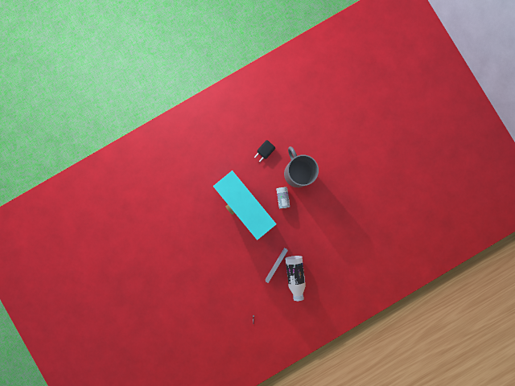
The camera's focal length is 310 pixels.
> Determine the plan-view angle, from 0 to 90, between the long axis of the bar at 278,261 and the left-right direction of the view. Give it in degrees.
59°.
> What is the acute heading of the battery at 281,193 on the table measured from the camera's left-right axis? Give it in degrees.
82°.
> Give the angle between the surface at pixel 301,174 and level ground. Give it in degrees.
0°.
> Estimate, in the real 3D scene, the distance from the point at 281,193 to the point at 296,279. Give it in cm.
25.0 cm.
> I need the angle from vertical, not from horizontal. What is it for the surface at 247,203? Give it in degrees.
90°.
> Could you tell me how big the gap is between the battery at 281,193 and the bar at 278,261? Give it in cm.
11.8 cm.
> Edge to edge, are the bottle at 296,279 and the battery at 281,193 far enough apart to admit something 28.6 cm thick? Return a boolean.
False
